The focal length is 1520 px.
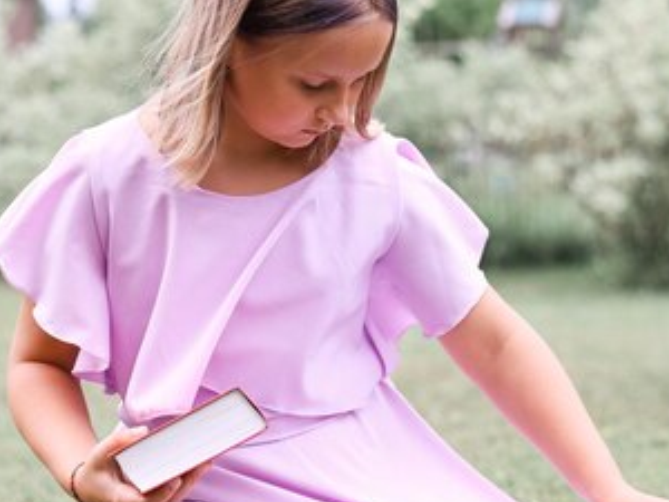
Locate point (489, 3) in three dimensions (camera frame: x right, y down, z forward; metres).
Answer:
(4.04, -6.45, 39.84)

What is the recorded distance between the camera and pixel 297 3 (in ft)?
6.87

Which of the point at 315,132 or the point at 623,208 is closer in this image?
the point at 315,132

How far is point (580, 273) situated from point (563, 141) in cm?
129

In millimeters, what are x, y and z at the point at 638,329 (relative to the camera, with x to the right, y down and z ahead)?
(1532, 393, 7667)

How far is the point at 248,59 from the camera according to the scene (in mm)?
2154

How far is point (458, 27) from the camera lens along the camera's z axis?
39.7 m

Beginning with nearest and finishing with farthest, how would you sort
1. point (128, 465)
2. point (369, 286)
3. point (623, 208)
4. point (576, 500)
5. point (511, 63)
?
point (128, 465) < point (369, 286) < point (576, 500) < point (623, 208) < point (511, 63)

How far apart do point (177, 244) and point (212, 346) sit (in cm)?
16

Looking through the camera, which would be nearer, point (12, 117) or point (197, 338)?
point (197, 338)

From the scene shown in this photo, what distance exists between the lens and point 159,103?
2300 millimetres

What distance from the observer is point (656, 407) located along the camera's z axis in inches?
211

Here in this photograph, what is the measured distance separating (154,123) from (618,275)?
7.96 metres

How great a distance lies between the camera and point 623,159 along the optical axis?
9.50 meters

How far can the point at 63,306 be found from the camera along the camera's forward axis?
7.48 ft

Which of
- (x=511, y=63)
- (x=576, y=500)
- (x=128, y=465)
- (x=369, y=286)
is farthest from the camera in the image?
(x=511, y=63)

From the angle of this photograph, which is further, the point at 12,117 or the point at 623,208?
the point at 12,117

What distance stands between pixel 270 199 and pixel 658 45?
7635mm

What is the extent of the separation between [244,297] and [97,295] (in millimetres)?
225

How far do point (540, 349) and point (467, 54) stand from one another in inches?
378

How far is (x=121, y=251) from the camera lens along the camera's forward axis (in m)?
2.31

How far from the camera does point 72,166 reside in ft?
7.61

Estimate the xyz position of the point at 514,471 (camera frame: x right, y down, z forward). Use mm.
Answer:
(506, 623, 4285)
